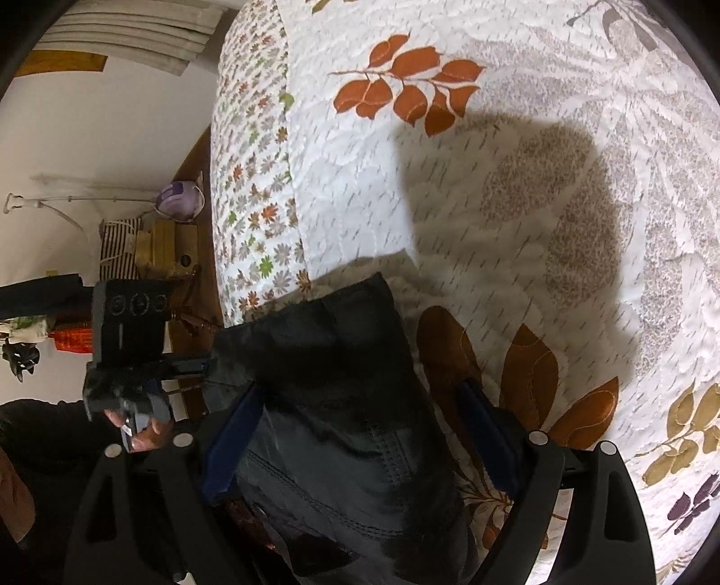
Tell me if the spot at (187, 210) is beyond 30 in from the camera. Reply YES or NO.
YES.
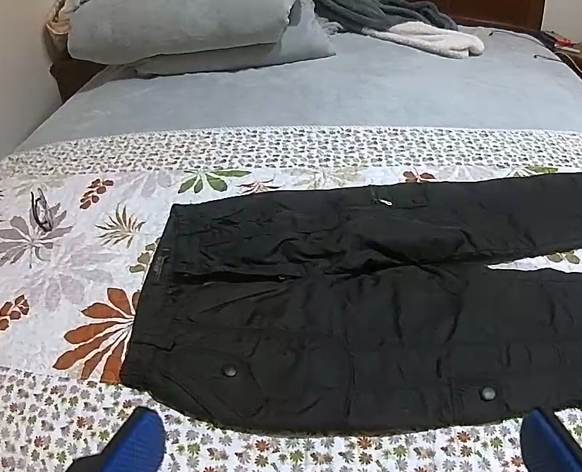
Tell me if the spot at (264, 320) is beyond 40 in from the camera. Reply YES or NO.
NO.
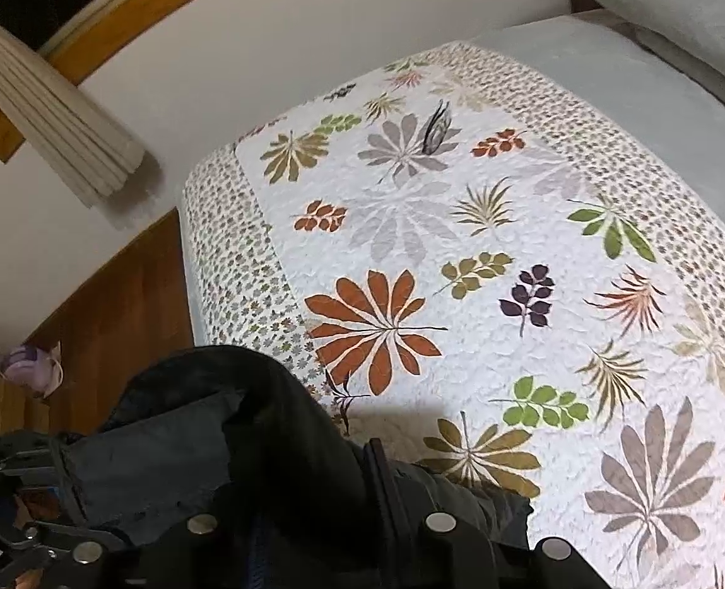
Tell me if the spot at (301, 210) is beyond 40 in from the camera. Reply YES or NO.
NO.
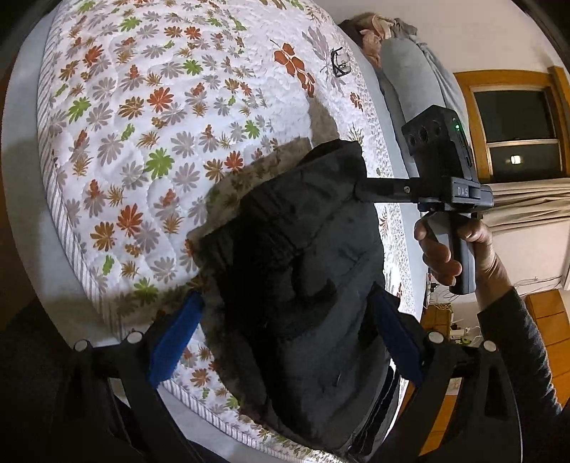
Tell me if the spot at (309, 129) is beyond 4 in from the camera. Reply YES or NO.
YES.
